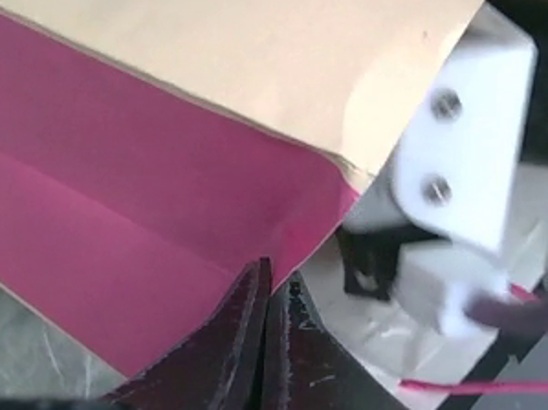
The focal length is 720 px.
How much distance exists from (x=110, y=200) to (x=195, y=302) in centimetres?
3.2

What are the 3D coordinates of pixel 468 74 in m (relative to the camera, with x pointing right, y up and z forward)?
(0.040, 0.027, 0.147)

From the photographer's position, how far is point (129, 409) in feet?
0.25

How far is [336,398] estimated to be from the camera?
0.266 feet

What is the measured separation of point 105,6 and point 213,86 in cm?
3.8

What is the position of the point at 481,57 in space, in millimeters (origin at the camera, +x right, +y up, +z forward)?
(43, 30, 146)

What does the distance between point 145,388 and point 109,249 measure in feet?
0.35

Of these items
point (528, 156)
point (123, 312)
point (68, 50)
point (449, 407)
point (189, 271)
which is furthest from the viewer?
point (449, 407)

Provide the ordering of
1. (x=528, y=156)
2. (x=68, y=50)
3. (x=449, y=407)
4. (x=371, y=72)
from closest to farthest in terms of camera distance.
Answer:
(x=371, y=72)
(x=68, y=50)
(x=528, y=156)
(x=449, y=407)

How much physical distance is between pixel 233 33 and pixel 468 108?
52 millimetres

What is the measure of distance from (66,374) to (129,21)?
256mm

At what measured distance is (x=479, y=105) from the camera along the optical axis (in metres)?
0.15

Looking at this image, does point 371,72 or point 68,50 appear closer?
point 371,72

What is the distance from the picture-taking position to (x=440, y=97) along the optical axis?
0.15 m

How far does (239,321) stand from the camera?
10.9 cm

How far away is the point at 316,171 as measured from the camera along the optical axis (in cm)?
12.3

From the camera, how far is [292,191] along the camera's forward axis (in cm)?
13.0

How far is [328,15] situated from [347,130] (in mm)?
29

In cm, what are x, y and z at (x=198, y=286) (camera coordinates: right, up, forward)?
(-1.8, -1.9, 17.0)

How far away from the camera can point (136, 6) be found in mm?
144

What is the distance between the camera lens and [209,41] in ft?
0.44

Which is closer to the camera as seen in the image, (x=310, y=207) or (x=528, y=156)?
(x=310, y=207)

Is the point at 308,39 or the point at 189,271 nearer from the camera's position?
the point at 308,39
